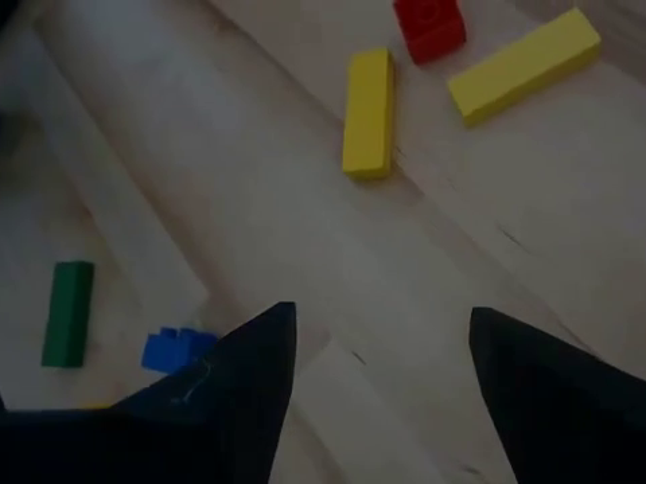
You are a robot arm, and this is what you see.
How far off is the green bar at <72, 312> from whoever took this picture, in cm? 31.9 cm.
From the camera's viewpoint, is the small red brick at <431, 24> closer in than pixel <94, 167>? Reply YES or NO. YES.
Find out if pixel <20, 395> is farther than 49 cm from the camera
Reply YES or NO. NO.
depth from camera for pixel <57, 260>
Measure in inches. 14.2 in.
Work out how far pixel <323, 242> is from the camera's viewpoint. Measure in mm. 259 mm.
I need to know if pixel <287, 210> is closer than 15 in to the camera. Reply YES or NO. YES.
